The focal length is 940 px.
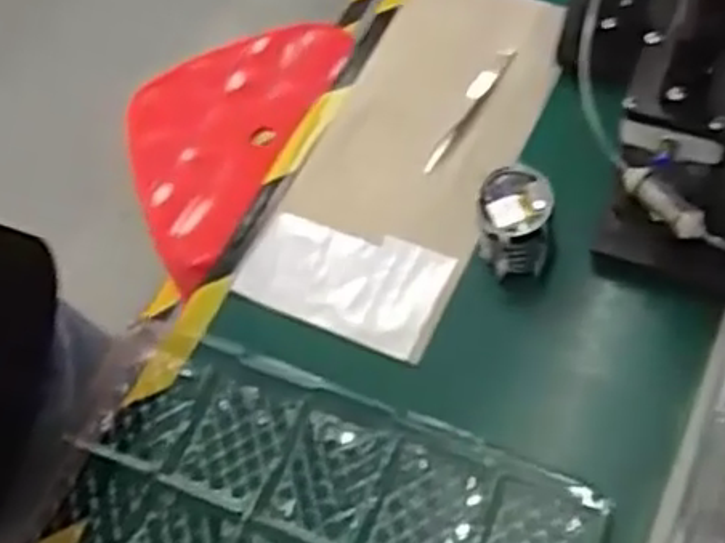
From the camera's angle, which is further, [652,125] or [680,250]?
[680,250]

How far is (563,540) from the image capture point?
0.49 metres

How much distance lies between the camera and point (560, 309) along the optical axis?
56.2cm

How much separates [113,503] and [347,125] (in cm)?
26.5

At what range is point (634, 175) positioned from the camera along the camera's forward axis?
0.53m

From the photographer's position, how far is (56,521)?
0.57 m

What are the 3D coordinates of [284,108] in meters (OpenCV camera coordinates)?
(-0.082, -0.176, 1.021)

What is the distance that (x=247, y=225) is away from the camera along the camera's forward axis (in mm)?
632

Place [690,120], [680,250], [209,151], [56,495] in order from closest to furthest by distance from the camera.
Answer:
[690,120], [680,250], [56,495], [209,151]

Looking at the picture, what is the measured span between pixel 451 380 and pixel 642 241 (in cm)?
14.6

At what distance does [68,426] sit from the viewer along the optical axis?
0.57m

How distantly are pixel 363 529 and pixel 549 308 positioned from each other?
0.531 feet

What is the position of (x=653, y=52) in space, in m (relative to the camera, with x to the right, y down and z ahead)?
(0.156, -0.118, 0.482)

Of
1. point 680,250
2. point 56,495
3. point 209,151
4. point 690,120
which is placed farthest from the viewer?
point 209,151

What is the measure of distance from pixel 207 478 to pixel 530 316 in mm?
203

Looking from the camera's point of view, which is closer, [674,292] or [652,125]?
[652,125]

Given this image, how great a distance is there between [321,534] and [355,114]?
10.55 inches

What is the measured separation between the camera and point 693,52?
16.86 inches

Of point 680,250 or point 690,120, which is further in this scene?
point 680,250

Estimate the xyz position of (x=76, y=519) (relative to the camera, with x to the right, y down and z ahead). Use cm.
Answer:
(-15.1, 13.2, 56.5)

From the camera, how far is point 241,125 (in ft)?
3.37

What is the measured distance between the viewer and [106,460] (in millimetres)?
567
